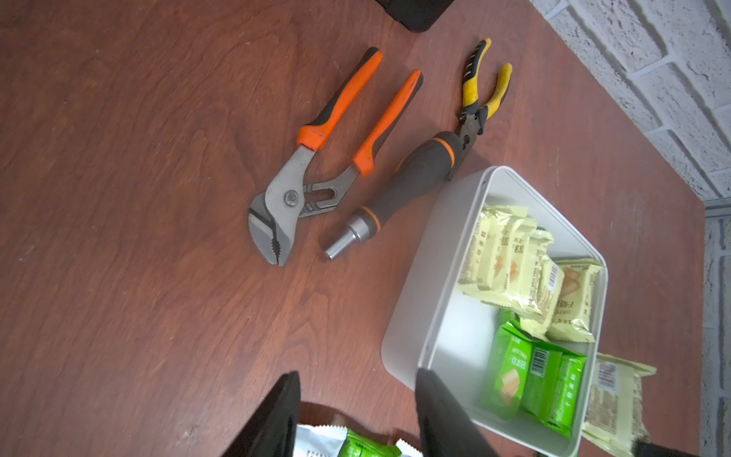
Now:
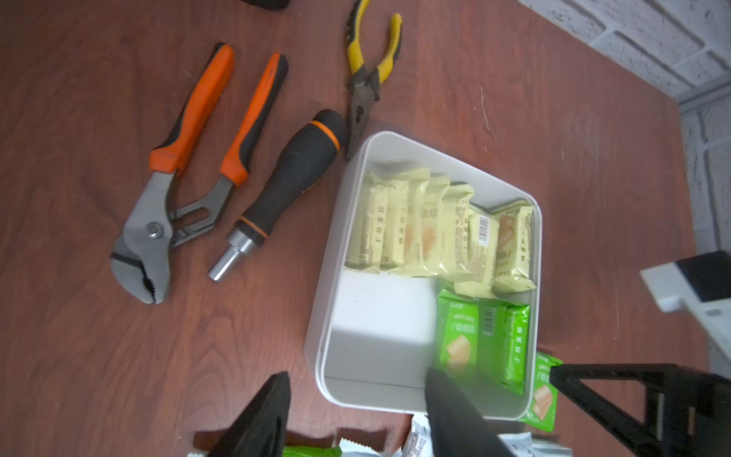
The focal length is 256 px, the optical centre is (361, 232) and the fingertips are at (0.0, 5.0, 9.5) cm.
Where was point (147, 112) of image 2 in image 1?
[298, 89]
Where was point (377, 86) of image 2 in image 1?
[483, 122]
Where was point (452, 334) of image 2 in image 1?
[507, 366]
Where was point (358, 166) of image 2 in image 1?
[480, 190]
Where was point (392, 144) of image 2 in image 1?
[504, 179]
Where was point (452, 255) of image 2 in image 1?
[527, 292]
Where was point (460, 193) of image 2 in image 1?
[541, 238]
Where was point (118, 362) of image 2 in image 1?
[230, 311]
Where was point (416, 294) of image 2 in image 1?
[479, 320]
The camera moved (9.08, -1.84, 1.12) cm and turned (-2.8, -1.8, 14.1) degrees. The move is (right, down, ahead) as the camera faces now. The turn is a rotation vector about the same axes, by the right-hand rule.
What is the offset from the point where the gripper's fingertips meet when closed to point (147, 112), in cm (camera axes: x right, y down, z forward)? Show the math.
Same point in image 1: (298, 89)
Lens distortion: small
Corrected for the turn = (298, 89) rotated by (2.8, 1.8, -14.1) degrees = (270, 93)
Parallax in x = 270 - 147 = 123 px
Pixels from centre = 270 - 361 = -91 px
Depth = (focal length * move right - pixels from centre * move ahead) / parallax = (256 * 9.08 - (-91) * 1.12) / 123 = (2324.48 - (-101.92)) / 123 = 2426.4 / 123 = 19.7 cm
Right of the camera: about -16.5 cm
Down from the camera: about -8.7 cm
From the fingertips = (right, down, depth) - fingertips = (-16.5, -8.7, 19.7) - (0.0, 5.0, 9.5) = (-16.5, -13.7, 10.2) cm
Between the fingers? no
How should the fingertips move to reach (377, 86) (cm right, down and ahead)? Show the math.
Same point in image 1: (483, 122)
Lens distortion: small
Corrected for the turn = (483, 122) rotated by (2.8, 1.8, -14.1) degrees = (463, 76)
Parallax in x = 463 - 377 = 86 px
Pixels from centre = 463 - 361 = 102 px
Depth = (focal length * move right - pixels from centre * move ahead) / parallax = (256 * 9.08 - 102 * 1.12) / 86 = (2324.48 - 114.24) / 86 = 2210.24 / 86 = 25.7 cm
Right of the camera: about 1.7 cm
Down from the camera: about -13.8 cm
From the fingertips = (right, down, depth) - fingertips = (1.7, -13.8, 25.7) - (0.0, 5.0, 9.5) = (1.7, -18.8, 16.2) cm
Between the fingers? no
